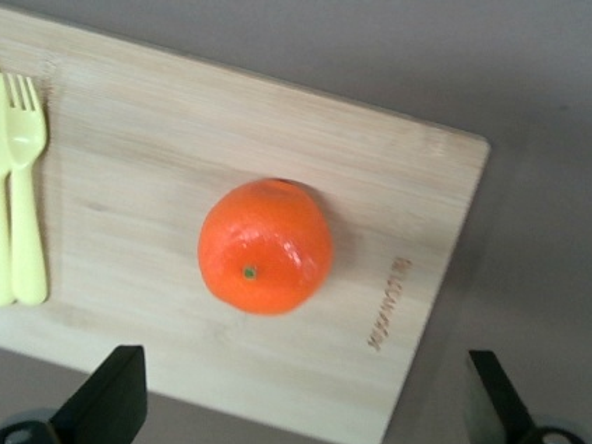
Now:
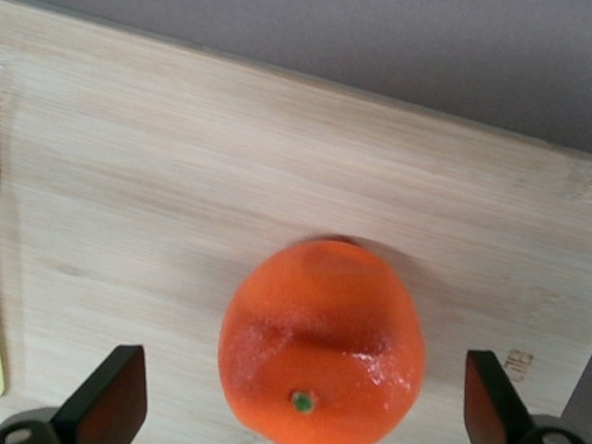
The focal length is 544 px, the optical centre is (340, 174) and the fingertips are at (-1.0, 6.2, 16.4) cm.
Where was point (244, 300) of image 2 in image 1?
[214, 214]
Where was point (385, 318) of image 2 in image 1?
[302, 224]
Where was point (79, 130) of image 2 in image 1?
[105, 109]
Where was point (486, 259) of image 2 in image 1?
[374, 194]
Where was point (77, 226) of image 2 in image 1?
[102, 175]
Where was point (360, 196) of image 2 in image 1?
[291, 152]
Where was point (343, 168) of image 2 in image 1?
[280, 133]
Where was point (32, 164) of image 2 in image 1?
[73, 132]
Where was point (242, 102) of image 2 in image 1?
[214, 91]
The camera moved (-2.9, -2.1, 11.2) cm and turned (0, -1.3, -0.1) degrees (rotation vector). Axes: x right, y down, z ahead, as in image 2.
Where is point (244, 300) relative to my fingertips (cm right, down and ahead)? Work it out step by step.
In image 1: (214, 214)
Lens distortion: small
With the camera's turn undone = (214, 214) rotated by (0, 1.3, 0.1) degrees = (227, 214)
Parallax in y = 214 - 300 = -86 px
Pixels from centre = 214 - 174 = 40 px
Depth = (focal length * move down - pixels from centre * move ahead) / parallax = (544 * (-2.1) - 40 * 11.2) / (-86) = (-1142.4 - 448) / (-86) = -1590.4 / (-86) = 18.5 cm
Right of the camera = (x - centre x) * depth / focal length = (244 - 340) * 18.5 / 544 = -3.3 cm
Down from the camera = (y - centre y) * depth / focal length = (300 - 174) * 18.5 / 544 = 4.3 cm
From the fingertips = (right, down, depth) - fingertips = (-3.3, 4.3, 18.5) - (-1.0, 6.2, 16.4) = (-2.3, -1.9, 2.1) cm
Between the fingers? no
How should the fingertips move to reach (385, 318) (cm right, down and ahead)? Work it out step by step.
In image 1: (302, 224)
Lens distortion: small
With the camera's turn undone = (302, 224) rotated by (0, 1.3, 0.1) degrees = (314, 224)
Parallax in y = 224 - 318 = -94 px
Pixels from centre = 224 - 174 = 50 px
Depth = (focal length * move down - pixels from centre * move ahead) / parallax = (544 * (-2.1) - 50 * 11.2) / (-94) = (-1142.4 - 560) / (-94) = -1702.4 / (-94) = 18.1 cm
Right of the camera = (x - centre x) * depth / focal length = (385 - 340) * 18.1 / 544 = 1.5 cm
Down from the camera = (y - centre y) * depth / focal length = (318 - 174) * 18.1 / 544 = 4.8 cm
From the fingertips = (right, down, depth) - fingertips = (1.5, 4.8, 18.1) - (-1.0, 6.2, 16.4) = (2.5, -1.4, 1.7) cm
Between the fingers? no
